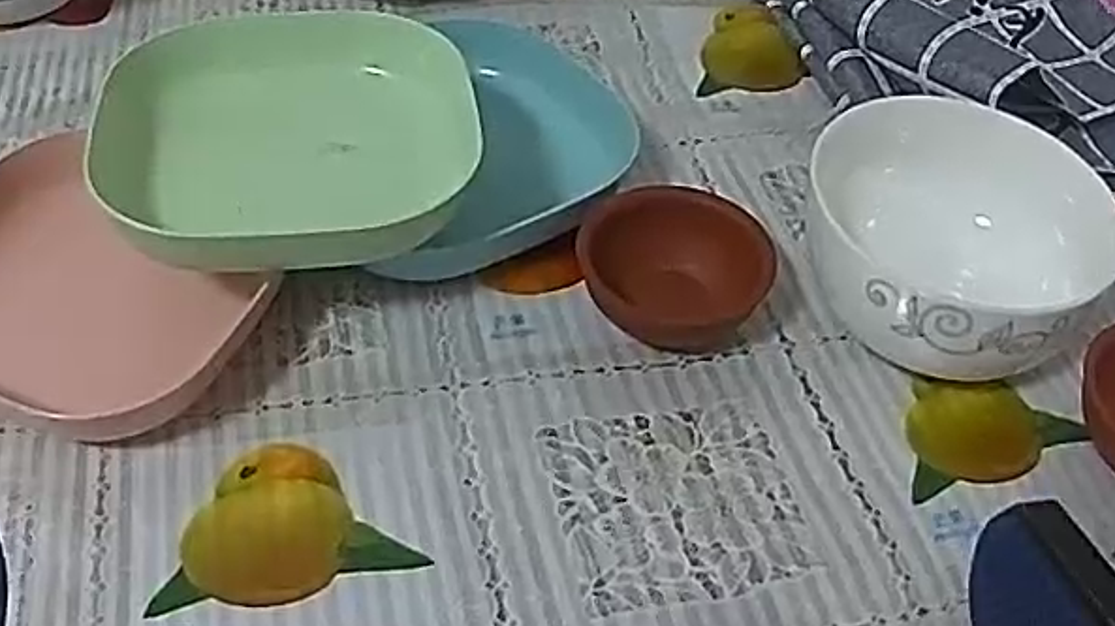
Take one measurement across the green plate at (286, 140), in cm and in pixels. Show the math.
True size ≈ 14.7 cm
Edge pixels: (84, 147), (481, 135)
Size in pixels = √((481 - 84)² + (147 - 135)²) = 397 px
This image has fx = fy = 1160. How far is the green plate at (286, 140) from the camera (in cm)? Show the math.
Depth = focal length · true size / size in pixels = 1160 · 14.7 / 397 = 43.0 cm
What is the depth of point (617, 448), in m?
0.380
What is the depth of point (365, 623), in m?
0.324
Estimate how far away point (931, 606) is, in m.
0.327
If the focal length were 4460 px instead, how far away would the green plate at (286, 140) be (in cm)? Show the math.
Depth = focal length · true size / size in pixels = 4460 · 14.7 / 397 = 165.1 cm
